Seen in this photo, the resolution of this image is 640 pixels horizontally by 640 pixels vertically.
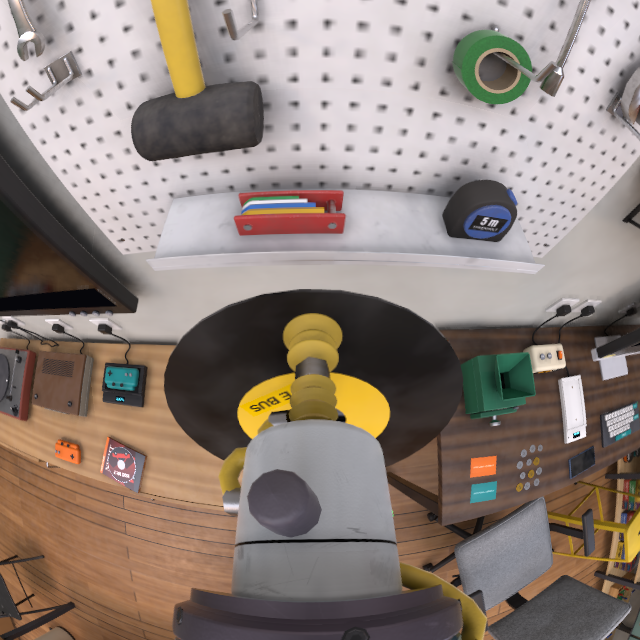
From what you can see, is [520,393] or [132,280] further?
[520,393]

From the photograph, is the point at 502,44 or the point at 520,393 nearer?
the point at 502,44

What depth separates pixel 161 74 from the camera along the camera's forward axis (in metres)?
0.16

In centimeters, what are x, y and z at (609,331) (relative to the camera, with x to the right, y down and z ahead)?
(119.6, 4.8, 80.2)

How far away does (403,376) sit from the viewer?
141 mm

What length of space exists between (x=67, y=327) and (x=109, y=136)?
889 mm

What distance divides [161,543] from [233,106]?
1.84 m

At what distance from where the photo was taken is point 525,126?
0.650 ft

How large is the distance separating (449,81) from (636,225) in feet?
1.48

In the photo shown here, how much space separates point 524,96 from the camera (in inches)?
6.60

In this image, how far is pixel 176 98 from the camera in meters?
0.16

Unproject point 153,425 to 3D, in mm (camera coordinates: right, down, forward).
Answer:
(-529, 335, 795)

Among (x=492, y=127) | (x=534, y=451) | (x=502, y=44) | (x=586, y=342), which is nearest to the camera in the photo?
(x=502, y=44)

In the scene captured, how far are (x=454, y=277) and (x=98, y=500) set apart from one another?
2.05 metres

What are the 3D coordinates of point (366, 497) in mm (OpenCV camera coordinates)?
(10, 38, 56)

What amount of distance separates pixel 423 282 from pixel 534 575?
1405 mm

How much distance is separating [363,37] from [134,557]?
2113mm

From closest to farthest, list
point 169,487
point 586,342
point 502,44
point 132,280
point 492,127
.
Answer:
point 502,44, point 492,127, point 132,280, point 169,487, point 586,342

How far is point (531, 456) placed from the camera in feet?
2.14

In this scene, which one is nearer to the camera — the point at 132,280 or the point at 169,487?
the point at 132,280

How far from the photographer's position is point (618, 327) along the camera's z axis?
0.81m

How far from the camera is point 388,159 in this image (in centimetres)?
26.6

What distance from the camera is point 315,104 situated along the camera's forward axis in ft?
0.68
